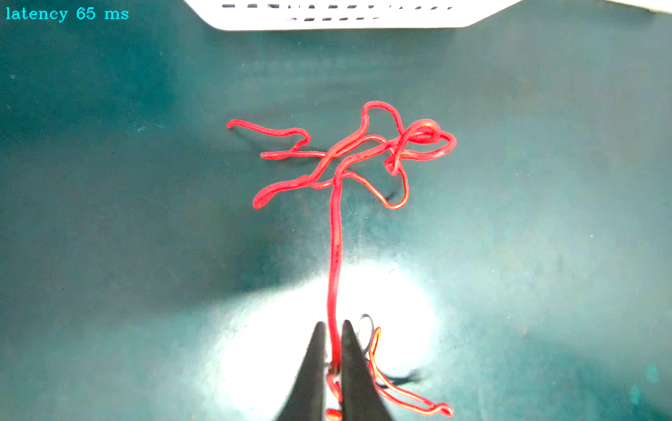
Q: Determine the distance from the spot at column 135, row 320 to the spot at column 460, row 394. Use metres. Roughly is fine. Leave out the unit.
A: 0.23
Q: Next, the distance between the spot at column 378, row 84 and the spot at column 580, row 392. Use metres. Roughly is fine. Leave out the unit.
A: 0.30
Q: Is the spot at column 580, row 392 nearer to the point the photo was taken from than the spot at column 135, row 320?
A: no
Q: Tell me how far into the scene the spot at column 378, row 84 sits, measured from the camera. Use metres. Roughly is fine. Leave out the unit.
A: 0.17
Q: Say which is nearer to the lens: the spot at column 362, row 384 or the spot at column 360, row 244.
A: spot at column 362, row 384
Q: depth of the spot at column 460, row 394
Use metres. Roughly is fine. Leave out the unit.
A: 0.18
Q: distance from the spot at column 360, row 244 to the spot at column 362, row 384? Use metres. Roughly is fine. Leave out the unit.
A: 0.10
